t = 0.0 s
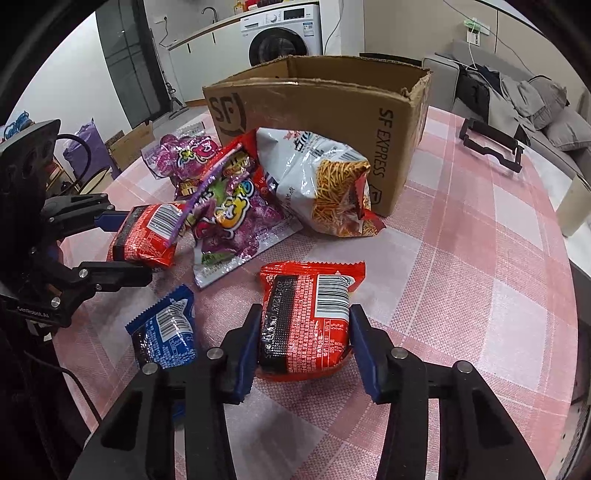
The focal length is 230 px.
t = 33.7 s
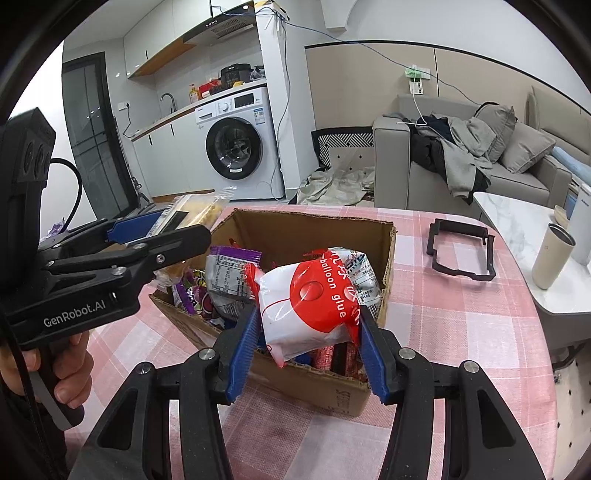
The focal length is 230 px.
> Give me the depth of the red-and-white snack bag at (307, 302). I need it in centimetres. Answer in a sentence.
Along the camera's viewing axis, the red-and-white snack bag at (307, 302) is 11.3 centimetres out.
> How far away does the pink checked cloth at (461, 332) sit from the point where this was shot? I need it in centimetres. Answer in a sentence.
Along the camera's viewing axis, the pink checked cloth at (461, 332) is 22.4 centimetres out.
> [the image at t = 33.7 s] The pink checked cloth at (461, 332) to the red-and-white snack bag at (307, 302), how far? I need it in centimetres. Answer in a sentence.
The distance separating the pink checked cloth at (461, 332) and the red-and-white snack bag at (307, 302) is roughly 23.6 centimetres.
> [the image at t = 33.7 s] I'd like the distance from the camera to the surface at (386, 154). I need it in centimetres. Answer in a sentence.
The surface at (386, 154) sits 120.9 centimetres from the camera.
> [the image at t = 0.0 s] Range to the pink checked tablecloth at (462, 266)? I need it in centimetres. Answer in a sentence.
The pink checked tablecloth at (462, 266) is at a depth of 15.9 centimetres.
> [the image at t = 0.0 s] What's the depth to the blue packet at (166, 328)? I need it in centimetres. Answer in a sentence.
The camera sees the blue packet at (166, 328) at a depth of 12.1 centimetres.
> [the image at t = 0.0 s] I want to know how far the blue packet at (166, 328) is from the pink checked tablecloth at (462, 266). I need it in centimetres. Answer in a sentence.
The distance from the blue packet at (166, 328) to the pink checked tablecloth at (462, 266) is 22.8 centimetres.
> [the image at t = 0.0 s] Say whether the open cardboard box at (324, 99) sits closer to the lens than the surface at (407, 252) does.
yep
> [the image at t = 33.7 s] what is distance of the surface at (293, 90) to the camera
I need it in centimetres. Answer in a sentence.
The surface at (293, 90) appears at a camera distance of 147.7 centimetres.
